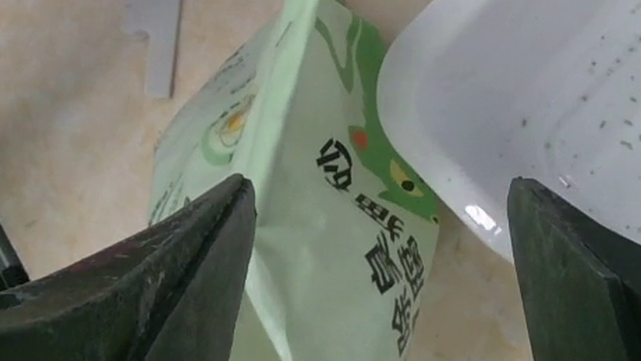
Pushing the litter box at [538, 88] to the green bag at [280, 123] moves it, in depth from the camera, closer
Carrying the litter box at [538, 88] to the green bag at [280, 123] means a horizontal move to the left in the frame.
